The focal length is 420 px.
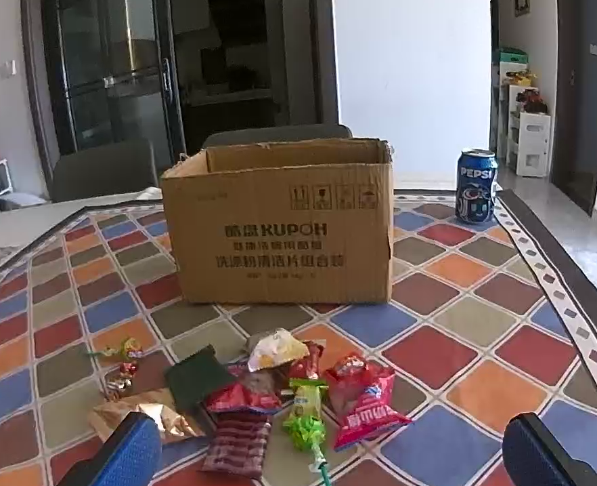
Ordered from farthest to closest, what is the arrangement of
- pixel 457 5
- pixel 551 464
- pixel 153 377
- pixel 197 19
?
pixel 197 19 > pixel 457 5 > pixel 153 377 > pixel 551 464

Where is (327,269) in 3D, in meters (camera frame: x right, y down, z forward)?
(0.029, 0.026, 0.418)

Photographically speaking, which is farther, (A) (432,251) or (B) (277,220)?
(A) (432,251)

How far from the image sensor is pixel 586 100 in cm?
266.1

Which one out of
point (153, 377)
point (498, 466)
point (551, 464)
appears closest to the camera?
point (551, 464)

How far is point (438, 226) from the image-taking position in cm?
61.3

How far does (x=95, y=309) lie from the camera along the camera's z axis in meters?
0.484

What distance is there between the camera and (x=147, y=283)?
0.532 metres

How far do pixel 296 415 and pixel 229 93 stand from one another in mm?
3631

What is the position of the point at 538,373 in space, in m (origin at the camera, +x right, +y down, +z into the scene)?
(0.209, 0.110, 0.308)

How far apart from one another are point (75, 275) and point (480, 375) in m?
0.575

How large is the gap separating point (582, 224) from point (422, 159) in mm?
1611

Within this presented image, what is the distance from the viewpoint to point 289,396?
0.323m

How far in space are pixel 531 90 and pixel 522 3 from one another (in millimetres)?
1062

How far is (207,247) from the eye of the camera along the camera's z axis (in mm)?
428

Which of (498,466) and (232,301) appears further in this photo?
(232,301)

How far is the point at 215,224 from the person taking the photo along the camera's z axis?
1.359ft

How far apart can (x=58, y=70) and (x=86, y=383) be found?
2.065 m

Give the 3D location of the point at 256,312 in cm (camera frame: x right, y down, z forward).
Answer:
(-4.6, 7.4, 44.5)

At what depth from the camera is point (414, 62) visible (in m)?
1.446

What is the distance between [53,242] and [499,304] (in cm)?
80.2

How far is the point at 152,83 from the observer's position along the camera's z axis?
178.6cm

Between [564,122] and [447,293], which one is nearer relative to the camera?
[447,293]
